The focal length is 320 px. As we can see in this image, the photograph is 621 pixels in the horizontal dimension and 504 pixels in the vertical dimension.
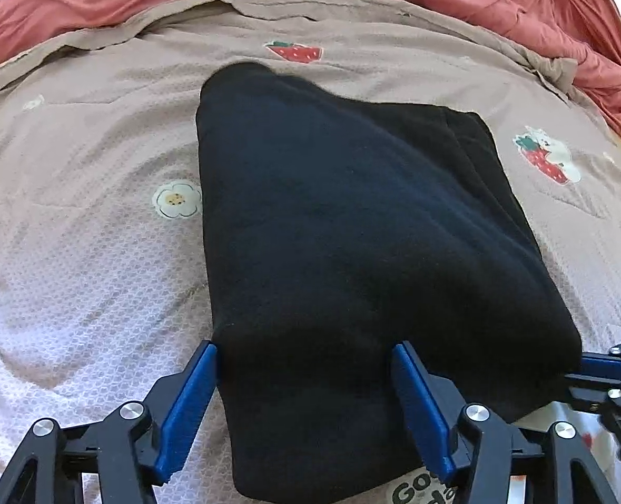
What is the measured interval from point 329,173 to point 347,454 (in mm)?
107

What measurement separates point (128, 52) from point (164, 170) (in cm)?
24.3

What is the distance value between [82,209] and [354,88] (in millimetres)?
253

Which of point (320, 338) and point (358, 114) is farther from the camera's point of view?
point (358, 114)

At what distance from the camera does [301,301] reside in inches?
4.10

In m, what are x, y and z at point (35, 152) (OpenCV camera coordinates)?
(-0.246, -0.095, 0.203)

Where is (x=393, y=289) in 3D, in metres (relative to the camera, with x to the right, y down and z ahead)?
(0.029, 0.013, 0.110)

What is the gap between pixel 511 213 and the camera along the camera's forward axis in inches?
6.21

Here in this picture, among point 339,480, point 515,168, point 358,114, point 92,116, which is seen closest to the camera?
point 339,480

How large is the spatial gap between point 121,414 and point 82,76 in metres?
0.385

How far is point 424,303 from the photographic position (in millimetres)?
112

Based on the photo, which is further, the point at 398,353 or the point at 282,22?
the point at 282,22

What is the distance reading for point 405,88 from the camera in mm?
293

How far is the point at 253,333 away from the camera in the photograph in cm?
10.2

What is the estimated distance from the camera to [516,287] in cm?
12.1

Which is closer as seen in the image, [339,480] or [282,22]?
[339,480]

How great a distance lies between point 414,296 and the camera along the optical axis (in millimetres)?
112

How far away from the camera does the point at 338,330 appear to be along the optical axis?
0.336 ft

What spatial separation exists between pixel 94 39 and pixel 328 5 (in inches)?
13.06

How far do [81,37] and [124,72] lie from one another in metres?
0.153

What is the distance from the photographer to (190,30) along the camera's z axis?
1.054 ft

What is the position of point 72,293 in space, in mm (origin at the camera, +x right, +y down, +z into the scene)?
(-137, 22, 149)

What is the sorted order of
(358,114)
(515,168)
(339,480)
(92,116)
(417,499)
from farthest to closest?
(515,168)
(92,116)
(358,114)
(417,499)
(339,480)
